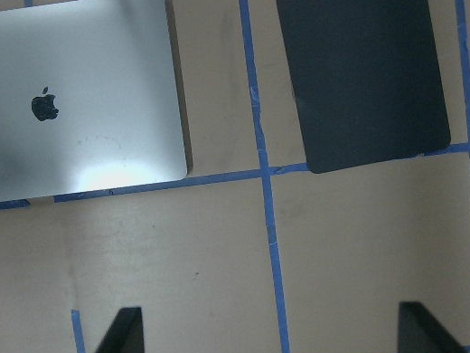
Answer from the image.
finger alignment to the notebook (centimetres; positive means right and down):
(-21, -9)
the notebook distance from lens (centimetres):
48
